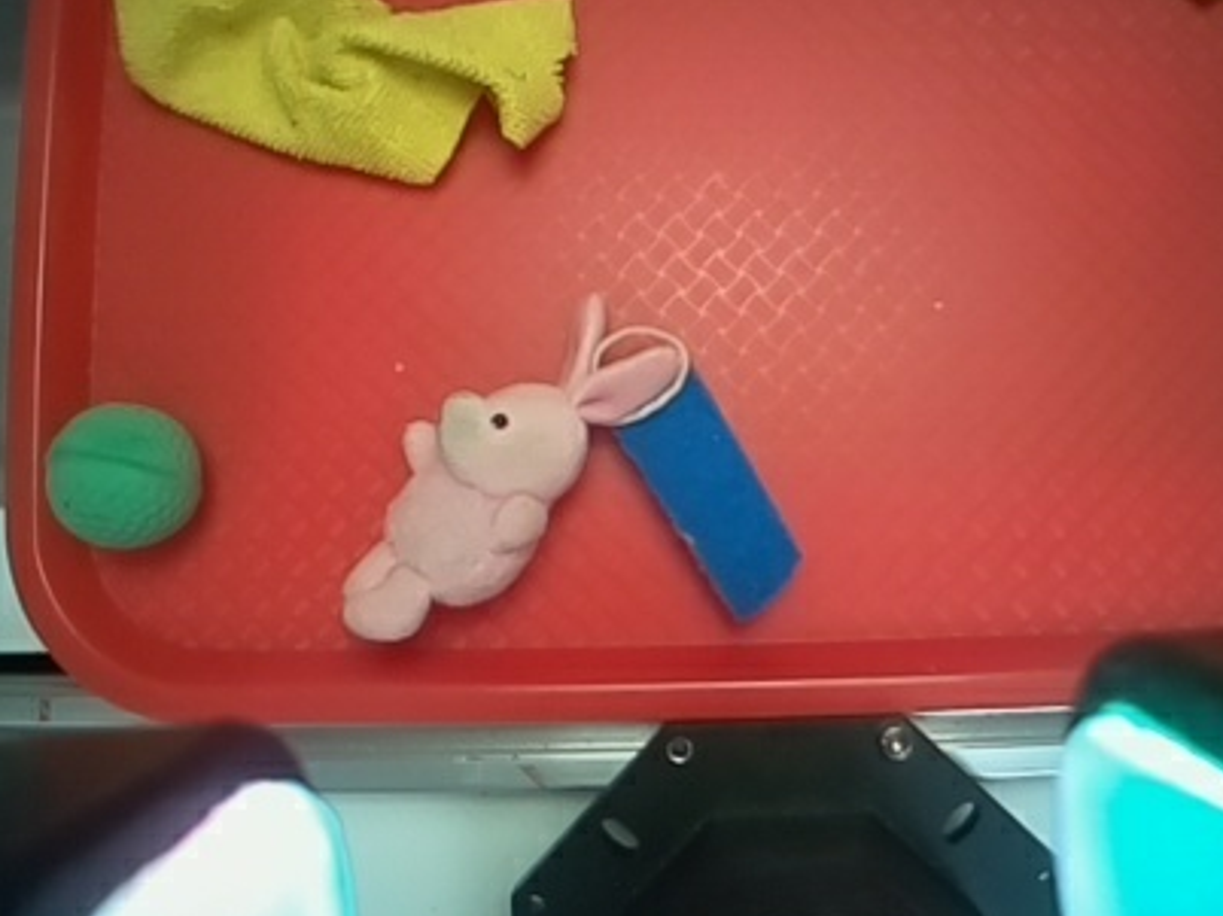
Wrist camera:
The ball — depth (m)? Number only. 0.250
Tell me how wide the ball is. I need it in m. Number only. 0.038
